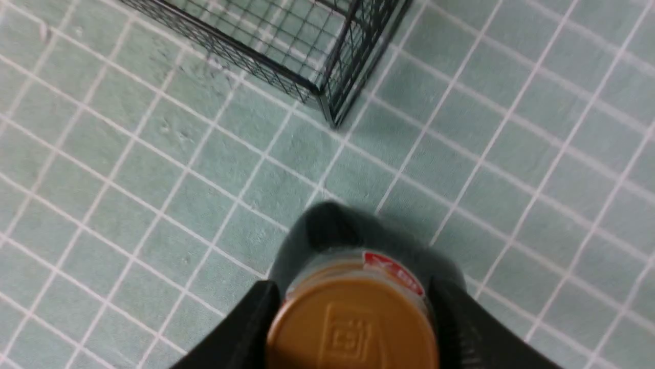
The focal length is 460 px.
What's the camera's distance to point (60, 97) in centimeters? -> Approximately 37.5 cm.
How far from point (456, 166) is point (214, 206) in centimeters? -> Approximately 18.9 cm.
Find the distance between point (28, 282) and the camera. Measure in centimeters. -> Approximately 36.9 cm.
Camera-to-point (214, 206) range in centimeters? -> Approximately 36.3 cm.
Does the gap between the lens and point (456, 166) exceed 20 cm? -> Yes.
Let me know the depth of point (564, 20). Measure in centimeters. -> Approximately 35.5 cm.
